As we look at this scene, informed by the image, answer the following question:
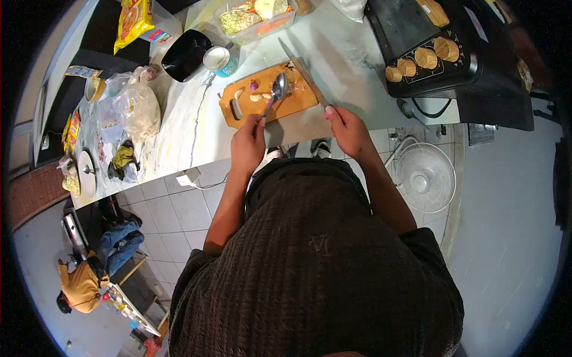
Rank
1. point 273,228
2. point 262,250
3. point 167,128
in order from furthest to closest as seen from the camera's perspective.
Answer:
point 167,128, point 273,228, point 262,250

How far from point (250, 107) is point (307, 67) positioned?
0.182 meters

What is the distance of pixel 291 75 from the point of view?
0.394m

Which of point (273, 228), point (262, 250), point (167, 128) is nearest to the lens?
point (262, 250)

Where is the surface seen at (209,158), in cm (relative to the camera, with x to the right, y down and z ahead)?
(-22.1, -7.3, 47.8)

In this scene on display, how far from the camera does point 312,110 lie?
430 millimetres

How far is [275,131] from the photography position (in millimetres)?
456

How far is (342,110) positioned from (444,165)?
99.1 cm

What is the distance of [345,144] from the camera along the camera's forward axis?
0.320 meters

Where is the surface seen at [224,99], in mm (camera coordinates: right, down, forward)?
(-165, -221, 419)

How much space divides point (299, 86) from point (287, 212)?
0.314m

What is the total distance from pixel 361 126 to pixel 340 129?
0.043 metres

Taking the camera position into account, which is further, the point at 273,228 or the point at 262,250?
the point at 273,228

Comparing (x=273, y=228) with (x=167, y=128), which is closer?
(x=273, y=228)

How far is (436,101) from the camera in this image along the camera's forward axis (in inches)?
15.67

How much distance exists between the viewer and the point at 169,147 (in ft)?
1.539

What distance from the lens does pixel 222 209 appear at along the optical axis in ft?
1.169

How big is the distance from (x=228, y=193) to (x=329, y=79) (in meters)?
0.369

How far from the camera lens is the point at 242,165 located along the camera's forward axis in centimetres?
35.0

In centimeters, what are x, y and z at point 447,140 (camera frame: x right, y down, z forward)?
(144.1, -40.1, 116.1)

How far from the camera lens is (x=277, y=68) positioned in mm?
393

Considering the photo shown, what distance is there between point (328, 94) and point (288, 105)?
0.106 meters
